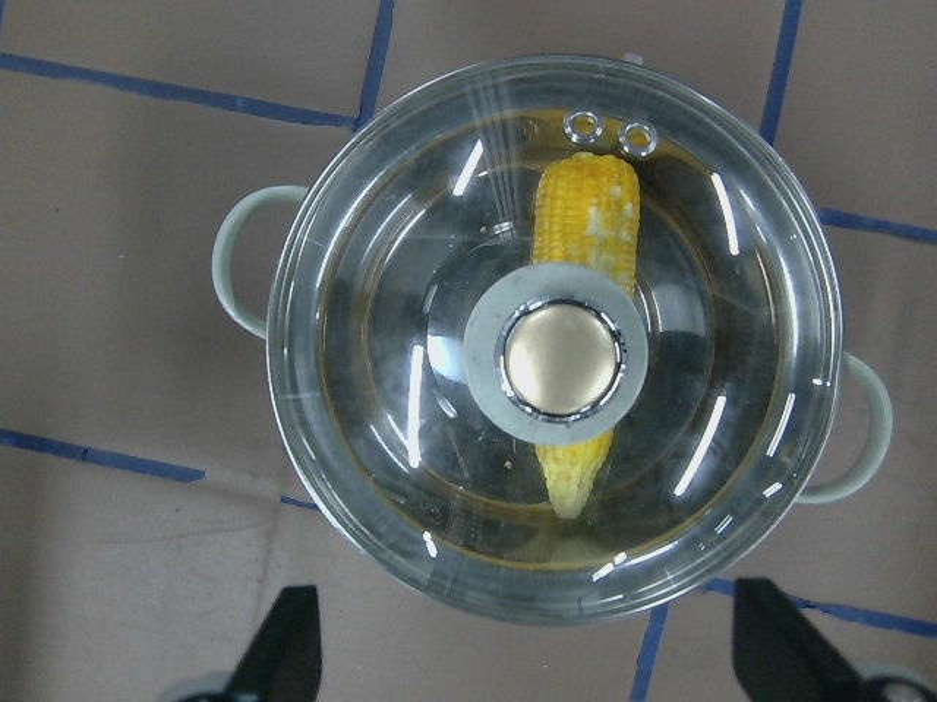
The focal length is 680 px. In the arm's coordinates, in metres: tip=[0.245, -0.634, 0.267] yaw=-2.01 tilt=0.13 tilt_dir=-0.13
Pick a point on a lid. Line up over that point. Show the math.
Lid: at (554, 430)
Going straight down, the gripper lands at: (510, 458)
Offset right in the picture ≈ 0.015 m
Offset up in the picture ≈ 0.028 m
Picture right, in the arm's axes = (cos(yaw), sin(yaw)) = (cos(-2.01), sin(-2.01)) = (-0.425, -0.905)
Picture up, in the arm's axes = (-sin(yaw), cos(yaw)) = (0.905, -0.425)
Move = offset right * picture right + offset up * picture up = 0.015 * (-0.425, -0.905) + 0.028 * (0.905, -0.425) = (0.019, -0.025) m
Goal = tip + move = (0.245, -0.634) + (0.019, -0.025) = (0.264, -0.659) m
Distance to move = sqrt(0.019^2 + (-0.025)^2) = 0.031 m
Lined up to begin with (within 0.02 m)? 0.031 >= 0.02, so no
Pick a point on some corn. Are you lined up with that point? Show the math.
Corn: at (587, 208)
Going straight down, the gripper lands at: (510, 458)
Offset right in the picture ≈ 0.038 m
Offset up in the picture ≈ 0.126 m
Picture right, in the arm's axes = (cos(yaw), sin(yaw)) = (cos(-2.01), sin(-2.01)) = (-0.425, -0.905)
Picture up, in the arm's axes = (-sin(yaw), cos(yaw)) = (0.905, -0.425)
Move = offset right * picture right + offset up * picture up = 0.038 * (-0.425, -0.905) + 0.126 * (0.905, -0.425) = (0.098, -0.088) m
Goal = tip + move = (0.245, -0.634) + (0.098, -0.088) = (0.343, -0.722) m
Distance to move = sqrt(0.098^2 + (-0.088)^2) = 0.132 m
Lined up (within 0.02 m)? 0.132 >= 0.02, so no
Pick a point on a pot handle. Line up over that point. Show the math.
Pot handle: at (258, 201)
Going straight down, the gripper lands at: (510, 458)
Offset right in the picture ≈ -0.110 m
Offset up in the picture ≈ 0.127 m
Picture right, in the arm's axes = (cos(yaw), sin(yaw)) = (cos(-2.01), sin(-2.01)) = (-0.425, -0.905)
Picture up, in the arm's axes = (-sin(yaw), cos(yaw)) = (0.905, -0.425)
Move = offset right * picture right + offset up * picture up = -0.110 * (-0.425, -0.905) + 0.127 * (0.905, -0.425) = (0.162, 0.046) m
Goal = tip + move = (0.245, -0.634) + (0.162, 0.046) = (0.407, -0.588) m
Distance to move = sqrt(0.162^2 + 0.046^2) = 0.168 m
Lined up to begin with (within 0.02 m)? 0.168 >= 0.02, so no
